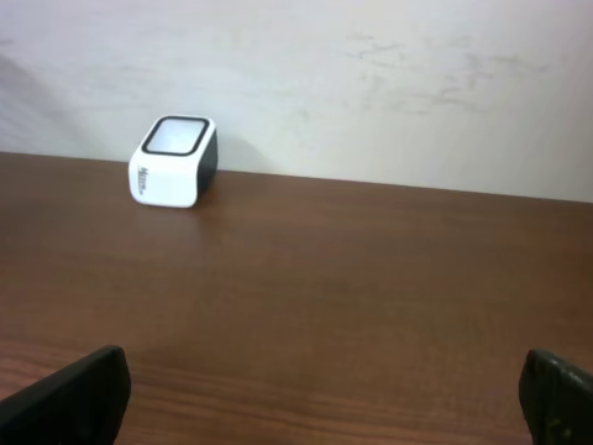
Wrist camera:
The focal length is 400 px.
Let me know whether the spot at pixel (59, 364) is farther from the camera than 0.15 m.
yes
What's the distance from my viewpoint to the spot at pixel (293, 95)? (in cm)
roughly 58 cm
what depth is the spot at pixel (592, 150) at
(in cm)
roughly 55 cm
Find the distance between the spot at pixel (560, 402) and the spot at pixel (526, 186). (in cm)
roughly 60 cm
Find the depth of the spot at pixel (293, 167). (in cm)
roughly 64 cm
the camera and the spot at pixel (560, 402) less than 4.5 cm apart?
no
